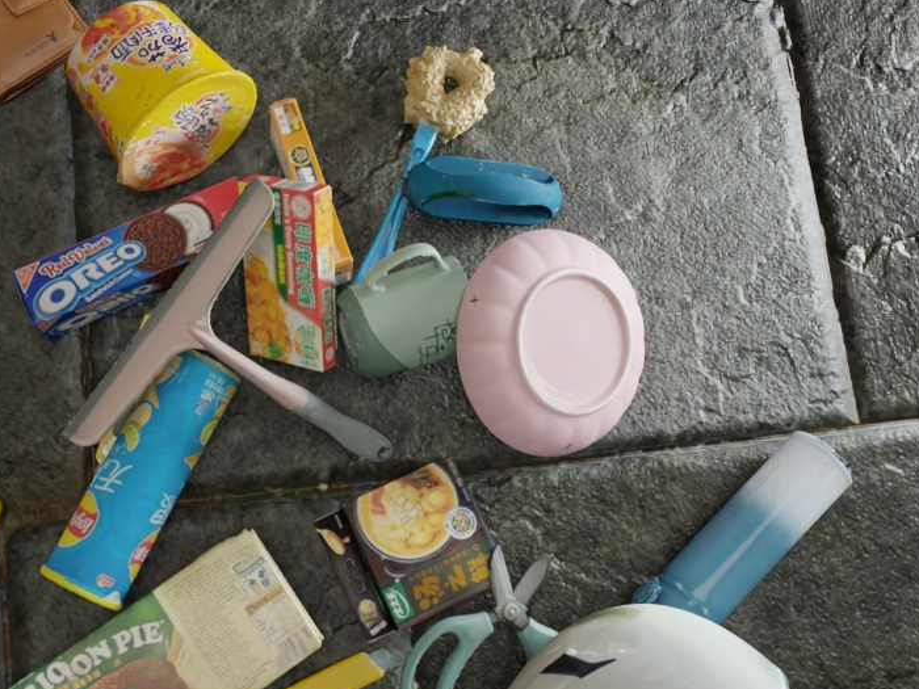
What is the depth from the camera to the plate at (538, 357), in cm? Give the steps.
Edges: (549, 229), (549, 457)
Actual span across the view ≈ 19.1 cm
Span in pixels = 457 - 229 = 228 px
Focal length ≈ 1200 px
Depth = focal length * actual span / span in pixels = 1200 * 19.1 / 228 = 100.5 cm
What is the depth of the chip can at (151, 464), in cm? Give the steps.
Edges: (201, 352), (75, 593)
Actual span across the view ≈ 22.2 cm
Span in pixels = sqrt((201 - 75)^2 + (593 - 352)^2) = 272 px
Depth = focal length * actual span / span in pixels = 1200 * 22.2 / 272 = 97.9 cm
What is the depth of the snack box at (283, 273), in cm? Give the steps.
Edges: (288, 179), (290, 364)
Actual span across the view ≈ 15.4 cm
Span in pixels = sqrt((290 - 288)^2 + (364 - 179)^2) = 185 px
Depth = focal length * actual span / span in pixels = 1200 * 15.4 / 185 = 99.9 cm
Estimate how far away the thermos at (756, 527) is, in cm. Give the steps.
Edges: (833, 449), (675, 607)
Actual span across the view ≈ 18.7 cm
Span in pixels = sqrt((833 - 675)^2 + (607 - 449)^2) = 223 px
Depth = focal length * actual span / span in pixels = 1200 * 18.7 / 223 = 100.6 cm
